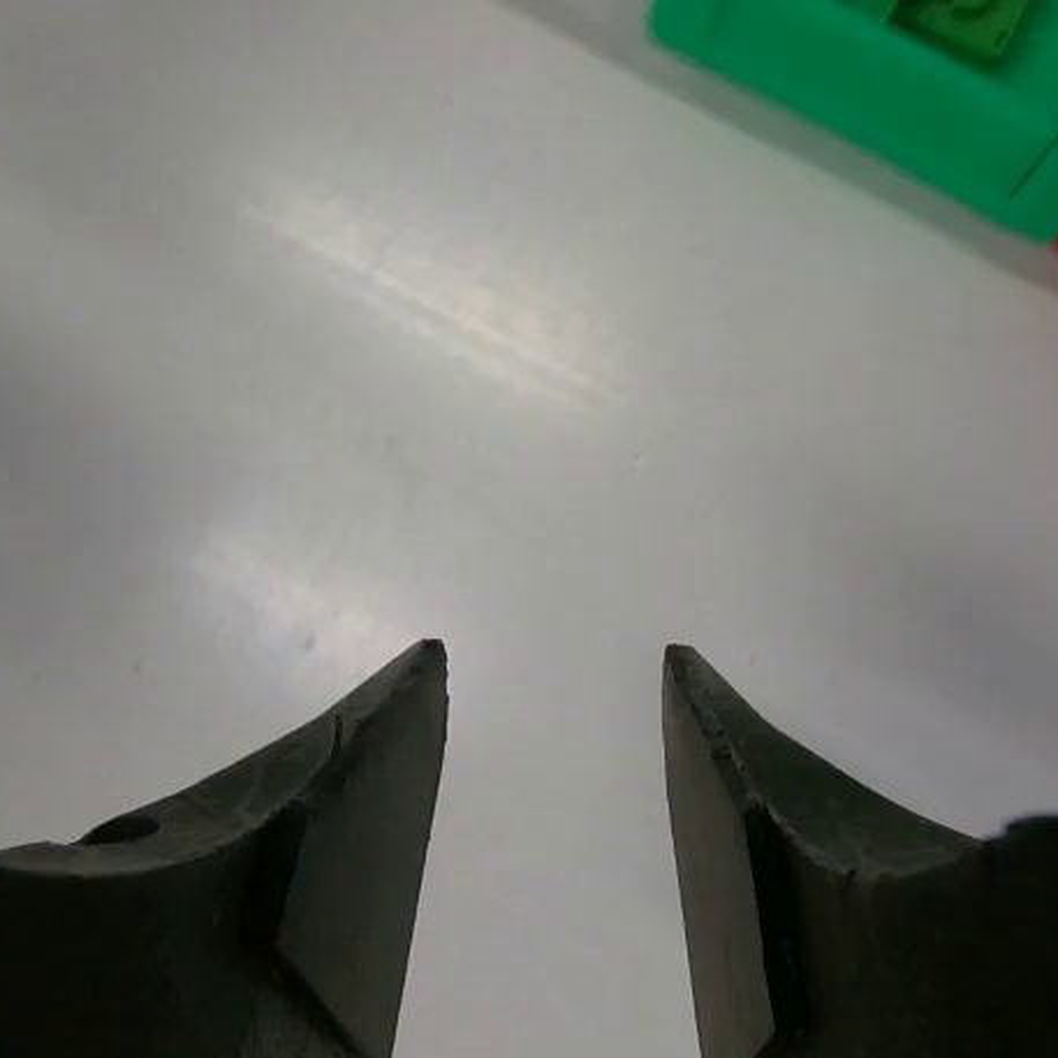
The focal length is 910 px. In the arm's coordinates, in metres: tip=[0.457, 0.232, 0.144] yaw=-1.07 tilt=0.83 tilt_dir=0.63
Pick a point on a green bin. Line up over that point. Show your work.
Green bin: at (843, 82)
Spot straight below the gripper: (633, 588)
Error right in the picture ~ 0.056 m
Error up in the picture ~ 0.130 m
Picture right, in the arm's axes = (cos(yaw), sin(yaw)) = (cos(-1.07), sin(-1.07)) = (0.480, -0.877)
Picture up, in the arm's axes = (-sin(yaw), cos(yaw)) = (0.877, 0.480)
Move = error right * picture right + error up * picture up = 0.056 * (0.480, -0.877) + 0.130 * (0.877, 0.480) = (0.141, 0.013) m
Target = tip + move = (0.457, 0.232) + (0.141, 0.013) = (0.598, 0.245) m
Distance to move = sqrt(0.141**2 + 0.013**2) = 0.142 m
Lined up already (within 0.02 m)? 0.142 >= 0.02, so no
